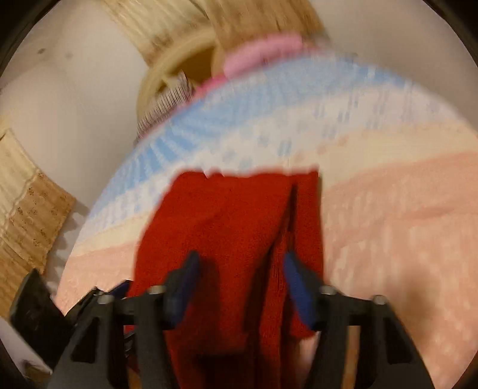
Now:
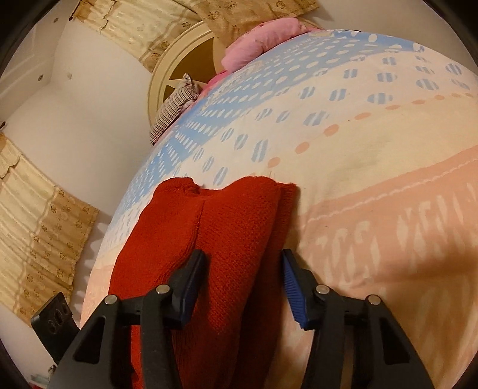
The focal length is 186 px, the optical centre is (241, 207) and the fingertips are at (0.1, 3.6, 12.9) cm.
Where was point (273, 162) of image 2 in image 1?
[298, 157]
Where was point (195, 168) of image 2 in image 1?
[214, 159]
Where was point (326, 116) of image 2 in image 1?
[335, 130]
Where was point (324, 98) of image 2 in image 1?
[333, 117]
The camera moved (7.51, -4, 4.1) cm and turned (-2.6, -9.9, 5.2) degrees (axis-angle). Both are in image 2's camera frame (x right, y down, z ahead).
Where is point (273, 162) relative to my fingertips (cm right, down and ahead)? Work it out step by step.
Same point in image 1: (298, 157)
Lens distortion: small
With the camera's turn undone = (298, 157) rotated by (2.6, 9.9, -5.2) degrees = (331, 137)
Shift in x = 331 - 273 = 58 px
Pixels from centre = 331 - 241 = 90 px
Depth = (focal length * move right - pixels from centre * move ahead) / shift = (186 * 7.51 - 90 * 4.1) / 58 = (1396.86 - 369) / 58 = 1027.86 / 58 = 17.7 cm
Right of the camera ~ 3.2 cm
Down from the camera ~ -4.4 cm
From the fingertips = (right, down, depth) - fingertips = (3.2, -4.4, 17.7) - (0.1, 3.6, 12.9) = (3.1, -8.0, 4.8) cm
Would closing now pinch that exact spot? no
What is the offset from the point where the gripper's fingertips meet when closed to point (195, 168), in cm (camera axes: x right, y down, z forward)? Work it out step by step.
Same point in image 1: (214, 159)
Lens distortion: small
With the camera's turn undone = (214, 159) rotated by (2.6, 9.9, -5.2) degrees = (242, 152)
Shift in x = 242 - 195 = 47 px
Pixels from centre = 242 - 241 = 1 px
Depth = (focal length * move right - pixels from centre * move ahead) / shift = (186 * 7.51 - 1 * 4.1) / 47 = (1396.86 - 4.1) / 47 = 1392.76 / 47 = 29.6 cm
Right of the camera ~ -7.5 cm
Down from the camera ~ -6.4 cm
From the fingertips = (right, down, depth) - fingertips = (-7.5, -6.4, 29.6) - (0.1, 3.6, 12.9) = (-7.6, -10.0, 16.7) cm
Would closing now pinch that exact spot? no
